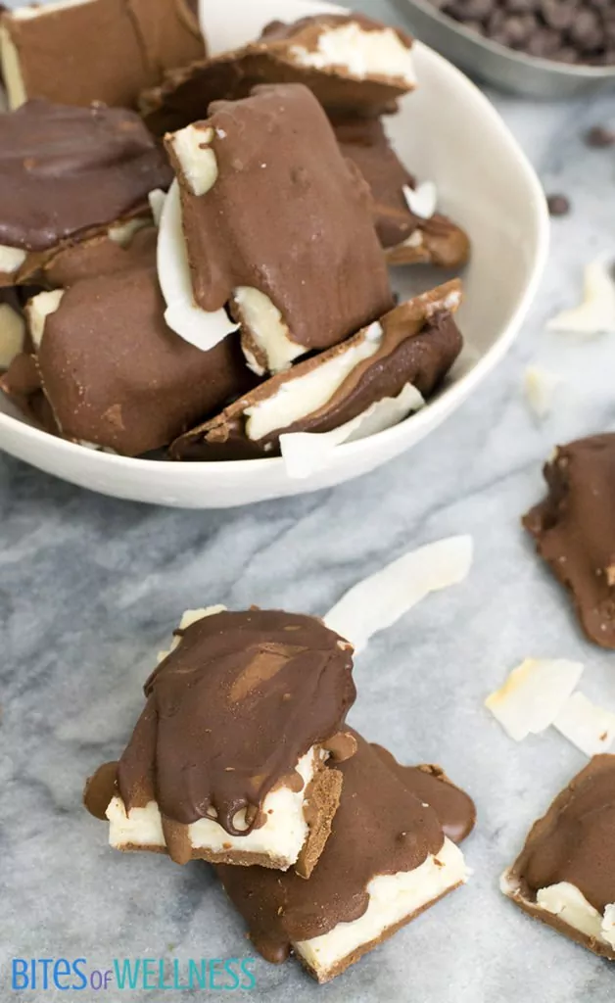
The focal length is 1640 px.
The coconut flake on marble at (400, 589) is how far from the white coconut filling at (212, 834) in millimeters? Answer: approximately 80 mm
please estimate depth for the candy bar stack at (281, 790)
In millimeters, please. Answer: approximately 286 mm
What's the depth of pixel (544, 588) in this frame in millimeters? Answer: approximately 354 mm
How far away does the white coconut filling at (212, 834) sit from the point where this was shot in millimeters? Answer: approximately 290 mm
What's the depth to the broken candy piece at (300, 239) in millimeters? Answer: approximately 305 mm
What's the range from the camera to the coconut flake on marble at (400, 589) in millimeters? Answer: approximately 349 mm
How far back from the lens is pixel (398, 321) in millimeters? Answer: approximately 314 mm
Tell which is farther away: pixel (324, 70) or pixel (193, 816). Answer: pixel (324, 70)
